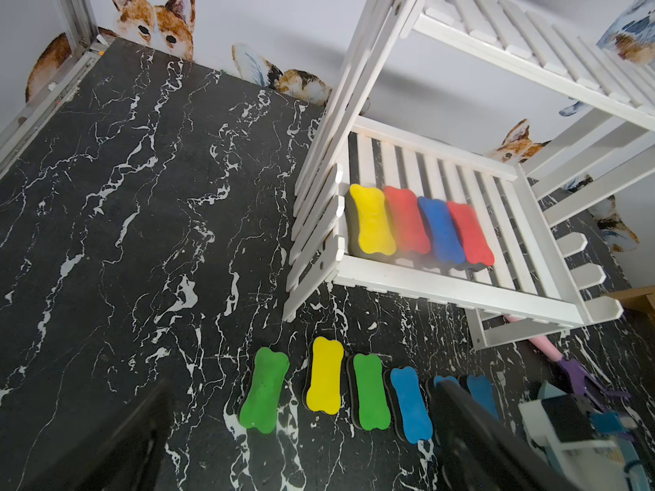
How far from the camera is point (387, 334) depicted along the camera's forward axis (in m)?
0.381

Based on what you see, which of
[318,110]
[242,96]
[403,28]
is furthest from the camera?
[318,110]

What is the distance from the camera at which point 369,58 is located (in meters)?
0.207

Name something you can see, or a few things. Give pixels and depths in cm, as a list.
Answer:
- white shelf (430, 289): 25.3 cm

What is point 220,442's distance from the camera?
26.3 centimetres

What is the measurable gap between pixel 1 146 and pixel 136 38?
0.292 m

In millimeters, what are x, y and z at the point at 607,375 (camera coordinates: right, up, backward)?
(453, -197, -494)

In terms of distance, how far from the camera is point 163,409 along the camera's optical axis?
0.297ft

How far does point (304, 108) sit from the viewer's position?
540 millimetres

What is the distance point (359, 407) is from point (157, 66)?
0.588 m

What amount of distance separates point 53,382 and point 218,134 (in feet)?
1.181

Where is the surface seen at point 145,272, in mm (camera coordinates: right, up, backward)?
(-213, -30, -303)

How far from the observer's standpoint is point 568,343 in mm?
494

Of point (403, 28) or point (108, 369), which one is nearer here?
point (403, 28)

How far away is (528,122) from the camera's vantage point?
621mm

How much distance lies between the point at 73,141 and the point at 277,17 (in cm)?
36.8

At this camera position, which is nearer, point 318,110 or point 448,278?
point 448,278

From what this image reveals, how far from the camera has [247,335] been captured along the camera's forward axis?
12.40 inches
